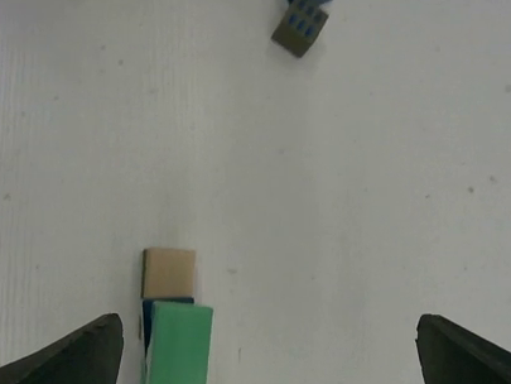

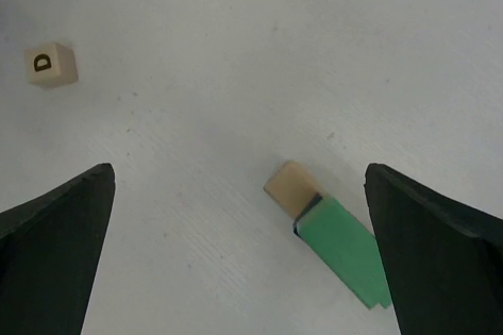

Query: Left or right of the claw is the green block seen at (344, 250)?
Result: right
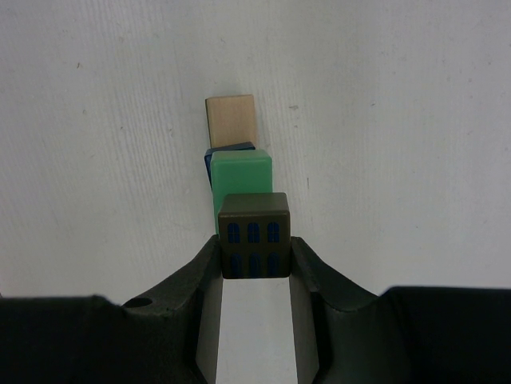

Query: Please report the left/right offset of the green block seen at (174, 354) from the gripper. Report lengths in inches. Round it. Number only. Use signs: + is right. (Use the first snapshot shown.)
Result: -2
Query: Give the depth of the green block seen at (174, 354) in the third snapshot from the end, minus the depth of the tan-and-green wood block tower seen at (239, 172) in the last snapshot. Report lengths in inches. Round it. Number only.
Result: 4
